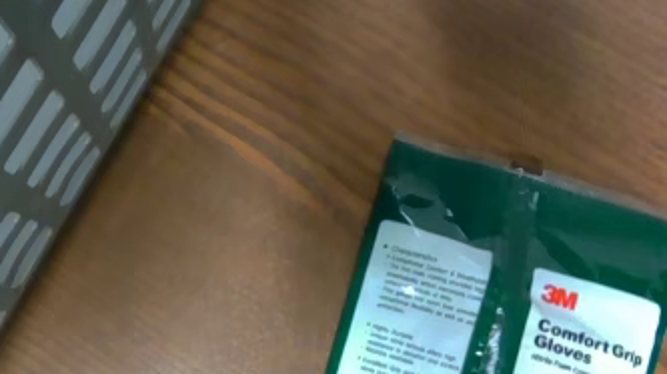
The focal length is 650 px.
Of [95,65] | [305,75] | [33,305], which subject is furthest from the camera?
[305,75]

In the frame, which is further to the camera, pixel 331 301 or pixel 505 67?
pixel 505 67

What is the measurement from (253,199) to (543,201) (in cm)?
13.1

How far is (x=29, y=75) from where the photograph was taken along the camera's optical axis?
169 millimetres

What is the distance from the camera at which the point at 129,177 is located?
29.8 cm

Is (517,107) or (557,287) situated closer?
(557,287)

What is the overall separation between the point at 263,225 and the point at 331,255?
1.34 inches

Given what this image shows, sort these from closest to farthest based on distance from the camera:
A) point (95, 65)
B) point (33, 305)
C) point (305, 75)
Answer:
1. point (95, 65)
2. point (33, 305)
3. point (305, 75)

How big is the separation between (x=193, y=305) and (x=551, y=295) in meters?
0.157

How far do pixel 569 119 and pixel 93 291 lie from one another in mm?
236

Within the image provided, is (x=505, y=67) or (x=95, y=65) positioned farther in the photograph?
(x=505, y=67)

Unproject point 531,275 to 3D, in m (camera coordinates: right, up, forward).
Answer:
(0.085, -0.039, 0.290)

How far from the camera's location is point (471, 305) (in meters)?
0.284

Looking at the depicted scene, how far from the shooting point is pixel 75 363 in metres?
0.276

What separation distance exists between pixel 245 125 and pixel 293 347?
106mm

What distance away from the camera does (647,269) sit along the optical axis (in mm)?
301

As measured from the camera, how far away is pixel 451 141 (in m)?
0.315

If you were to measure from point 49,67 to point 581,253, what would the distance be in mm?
232

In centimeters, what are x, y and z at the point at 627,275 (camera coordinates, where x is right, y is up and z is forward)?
(12.9, -4.0, 29.8)

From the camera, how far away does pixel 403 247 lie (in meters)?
0.291

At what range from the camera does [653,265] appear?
0.991 ft

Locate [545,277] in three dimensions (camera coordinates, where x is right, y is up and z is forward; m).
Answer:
(0.091, -0.040, 0.291)

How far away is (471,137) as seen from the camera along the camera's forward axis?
31.6 cm
